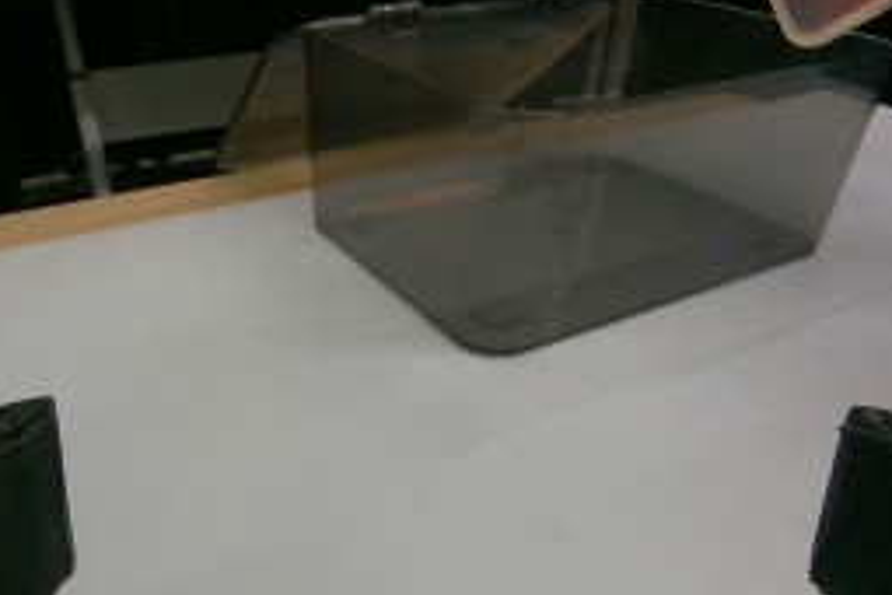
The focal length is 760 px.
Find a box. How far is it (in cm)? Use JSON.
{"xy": [575, 208], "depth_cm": 28.2}
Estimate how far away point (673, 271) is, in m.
0.333
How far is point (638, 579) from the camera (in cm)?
22.1
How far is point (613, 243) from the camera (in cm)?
30.3
